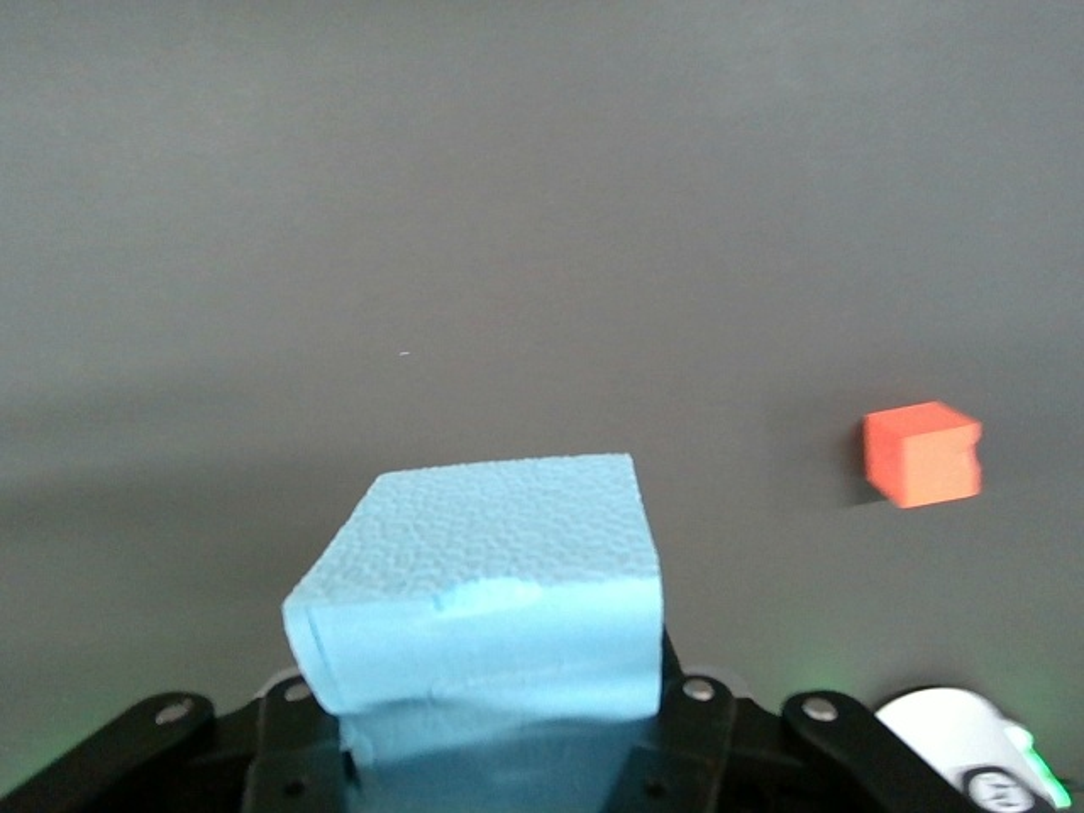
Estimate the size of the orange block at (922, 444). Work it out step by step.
True size ~ 8.8 cm
Edge pixels: (922, 403), (922, 505)
Size in the image = 505 - 403 = 102 px
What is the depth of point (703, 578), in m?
0.609
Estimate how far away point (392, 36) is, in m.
0.474
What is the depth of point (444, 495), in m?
0.148
